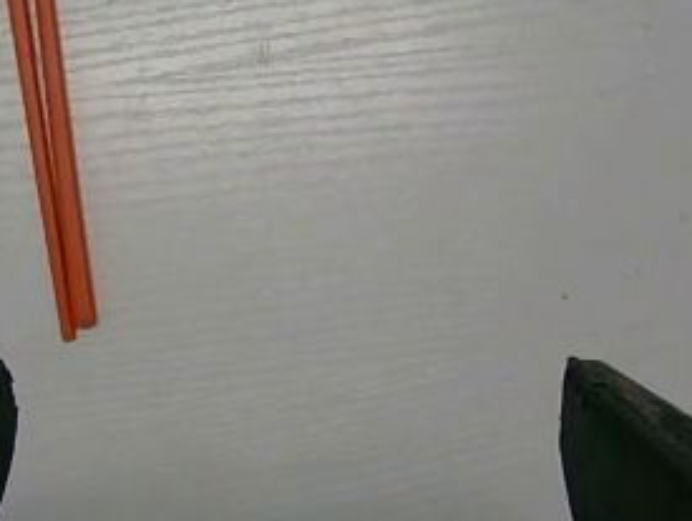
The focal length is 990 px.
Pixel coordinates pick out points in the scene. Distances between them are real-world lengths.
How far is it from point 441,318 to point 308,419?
5.2cm

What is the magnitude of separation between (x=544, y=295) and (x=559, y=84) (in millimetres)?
68

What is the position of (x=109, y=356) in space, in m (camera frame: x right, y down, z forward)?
(-0.071, 0.029, 0.295)

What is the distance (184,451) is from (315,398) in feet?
0.140

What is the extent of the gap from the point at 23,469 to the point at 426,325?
0.129 m

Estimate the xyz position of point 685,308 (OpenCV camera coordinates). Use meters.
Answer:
(0.109, 0.015, 0.321)

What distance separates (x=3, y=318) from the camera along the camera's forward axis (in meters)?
0.291

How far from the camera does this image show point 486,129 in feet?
1.029

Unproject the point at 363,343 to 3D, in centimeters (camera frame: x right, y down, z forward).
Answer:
(0.5, 2.6, 30.6)

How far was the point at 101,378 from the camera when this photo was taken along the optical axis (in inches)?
11.61

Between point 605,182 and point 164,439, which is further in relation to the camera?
point 605,182

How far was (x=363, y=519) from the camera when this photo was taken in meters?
0.305

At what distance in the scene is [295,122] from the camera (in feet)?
1.002

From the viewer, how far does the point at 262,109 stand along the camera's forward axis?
304 mm

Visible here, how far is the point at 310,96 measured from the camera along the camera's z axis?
0.306 meters

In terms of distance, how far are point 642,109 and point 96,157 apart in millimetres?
173

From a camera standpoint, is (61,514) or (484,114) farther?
(484,114)

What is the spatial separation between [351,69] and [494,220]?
0.065m

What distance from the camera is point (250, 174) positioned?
0.303m

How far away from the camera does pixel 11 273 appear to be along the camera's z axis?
29.2 cm
